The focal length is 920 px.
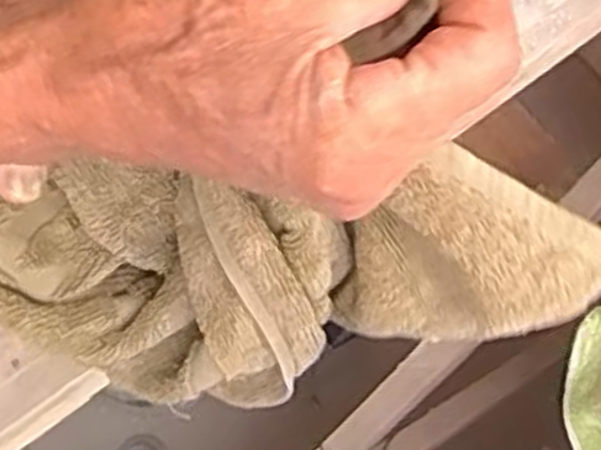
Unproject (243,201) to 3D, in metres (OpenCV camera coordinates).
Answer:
(-0.021, -0.009, 0.350)

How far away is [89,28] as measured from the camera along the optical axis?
0.227 metres

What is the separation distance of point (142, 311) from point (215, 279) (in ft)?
0.140

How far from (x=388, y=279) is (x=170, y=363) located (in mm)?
105

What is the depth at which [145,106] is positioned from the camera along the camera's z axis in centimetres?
22.7

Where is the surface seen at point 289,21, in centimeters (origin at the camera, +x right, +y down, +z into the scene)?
(-0.2, -4.9, 22.3)

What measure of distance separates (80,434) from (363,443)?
2.547 ft

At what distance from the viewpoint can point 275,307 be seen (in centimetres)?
38.2

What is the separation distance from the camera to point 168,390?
417 millimetres

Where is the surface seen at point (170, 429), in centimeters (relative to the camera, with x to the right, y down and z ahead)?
(-22.4, 36.1, 165.8)

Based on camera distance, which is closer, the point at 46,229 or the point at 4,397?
the point at 46,229

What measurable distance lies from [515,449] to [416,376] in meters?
0.680

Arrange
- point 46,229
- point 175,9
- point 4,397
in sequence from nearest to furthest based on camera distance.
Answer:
point 175,9 < point 46,229 < point 4,397

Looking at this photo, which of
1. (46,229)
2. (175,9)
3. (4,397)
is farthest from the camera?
(4,397)

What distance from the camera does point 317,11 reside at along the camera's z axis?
22.5 cm

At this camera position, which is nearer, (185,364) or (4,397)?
(185,364)

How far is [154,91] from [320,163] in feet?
0.141

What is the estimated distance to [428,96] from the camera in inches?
8.72

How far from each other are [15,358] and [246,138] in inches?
24.39

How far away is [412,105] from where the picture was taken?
0.220 meters

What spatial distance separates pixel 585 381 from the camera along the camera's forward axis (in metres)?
0.561

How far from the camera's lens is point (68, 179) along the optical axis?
0.373 meters
